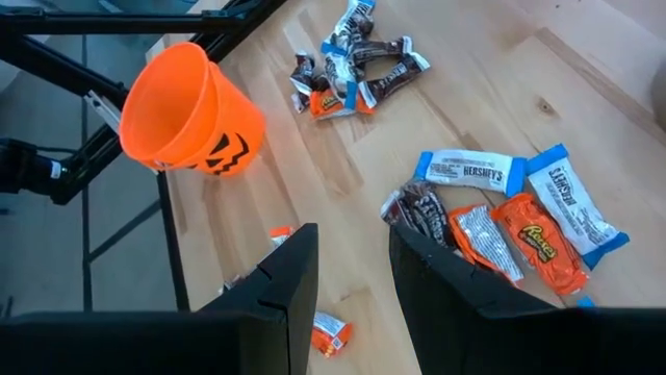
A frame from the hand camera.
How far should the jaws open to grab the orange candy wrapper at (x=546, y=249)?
It measures about 3.0 centimeters.
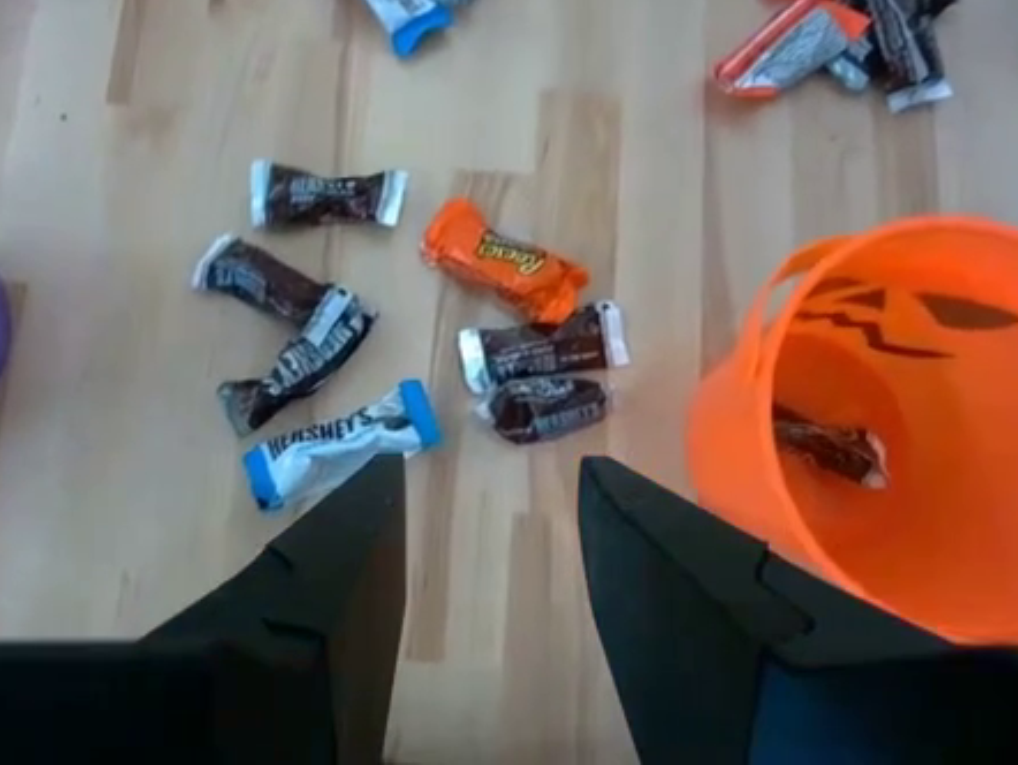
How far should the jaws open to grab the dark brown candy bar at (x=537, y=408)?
It measures about 2.8 centimeters.
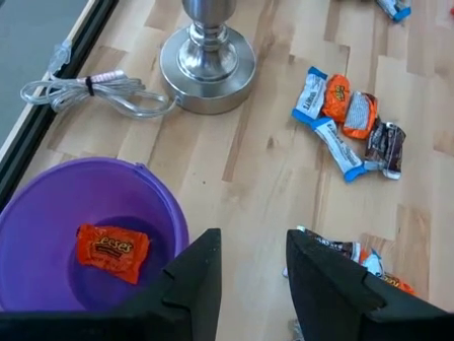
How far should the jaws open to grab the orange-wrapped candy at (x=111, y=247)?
It measures about 4.6 centimeters.
